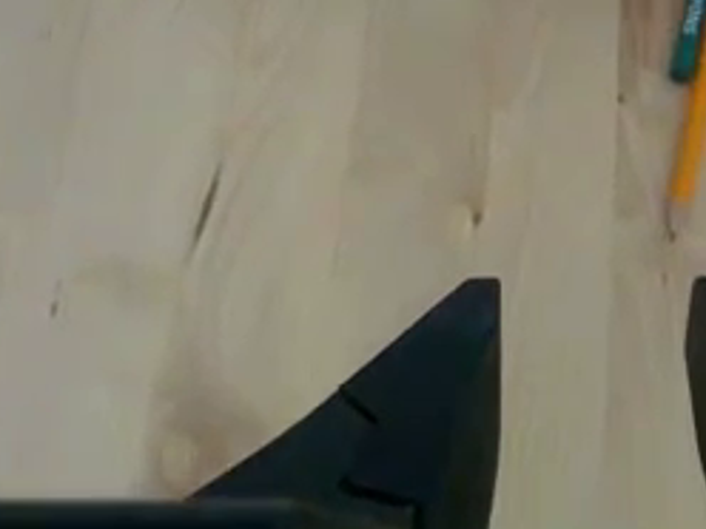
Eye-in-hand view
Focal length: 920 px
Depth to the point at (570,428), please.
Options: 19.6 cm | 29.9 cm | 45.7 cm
29.9 cm
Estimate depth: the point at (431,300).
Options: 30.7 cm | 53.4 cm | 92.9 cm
30.7 cm
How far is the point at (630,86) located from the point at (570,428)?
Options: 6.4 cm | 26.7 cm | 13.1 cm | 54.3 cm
13.1 cm
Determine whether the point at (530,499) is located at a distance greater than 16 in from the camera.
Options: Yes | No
No
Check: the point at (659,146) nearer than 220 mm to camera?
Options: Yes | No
No
